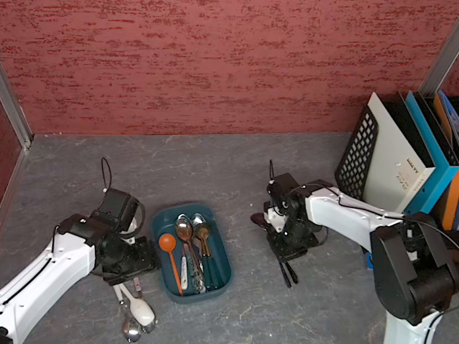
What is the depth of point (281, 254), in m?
0.855
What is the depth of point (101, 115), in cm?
121.1
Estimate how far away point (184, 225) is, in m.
0.992
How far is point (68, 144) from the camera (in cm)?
121.4
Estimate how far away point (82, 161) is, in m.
1.173
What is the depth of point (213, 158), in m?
1.177
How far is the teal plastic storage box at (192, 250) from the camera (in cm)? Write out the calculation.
Endpoints: (181, 201), (202, 298)
Real size ~ 23.8 cm
Size in pixels = sqrt((202 - 181)**2 + (298 - 201)**2) = 99 px
Focal length ~ 390 px
Distance = focal length * real size / size in pixels = 390 * 23.8 / 99 = 93.8 cm
